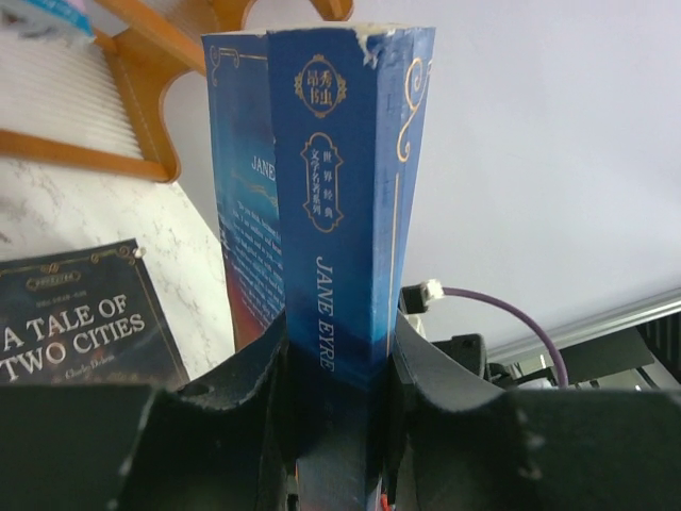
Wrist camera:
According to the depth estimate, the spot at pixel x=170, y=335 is 36.5cm from the camera.
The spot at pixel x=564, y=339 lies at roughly 85.3cm from the camera.
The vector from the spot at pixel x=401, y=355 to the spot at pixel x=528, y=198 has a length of 67.8cm.
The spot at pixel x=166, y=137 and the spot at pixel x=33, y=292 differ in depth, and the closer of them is the spot at pixel x=33, y=292.
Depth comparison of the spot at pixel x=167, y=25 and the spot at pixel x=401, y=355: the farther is the spot at pixel x=167, y=25.
